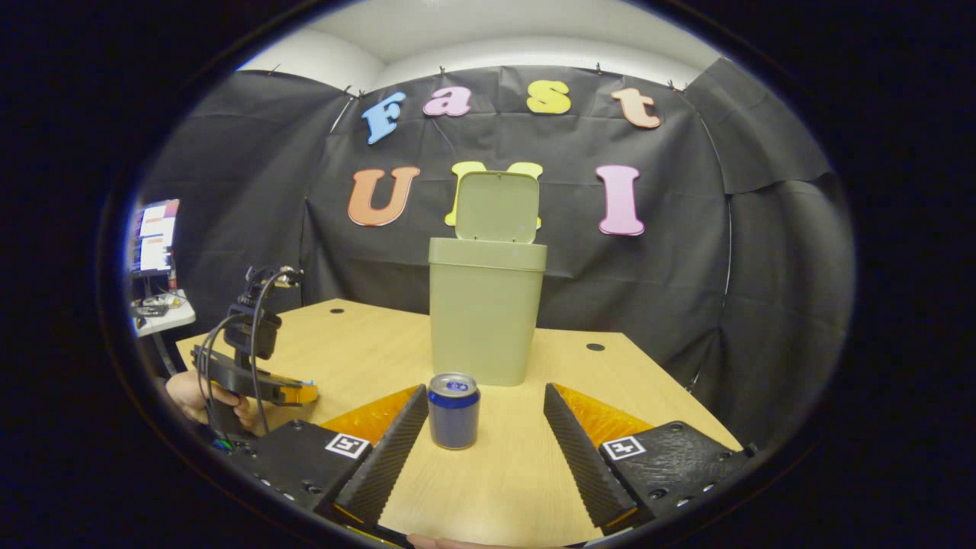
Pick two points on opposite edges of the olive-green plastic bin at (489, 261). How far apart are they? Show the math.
Real span ≈ 18.4 cm
Edges: (430, 271), (541, 283)
Span in pixels = sqrt((541 - 430)^2 + (283 - 271)^2) = 112 px
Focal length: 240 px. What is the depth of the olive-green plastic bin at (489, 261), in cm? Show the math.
Depth = focal length * real span / span in pixels = 240 * 18.4 / 112 = 39.4 cm
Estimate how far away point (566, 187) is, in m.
0.775
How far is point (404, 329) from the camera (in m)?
0.680
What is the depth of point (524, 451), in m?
0.247
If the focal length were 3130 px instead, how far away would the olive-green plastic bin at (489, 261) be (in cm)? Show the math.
Depth = focal length * real span / span in pixels = 3130 * 18.4 / 112 = 514.2 cm
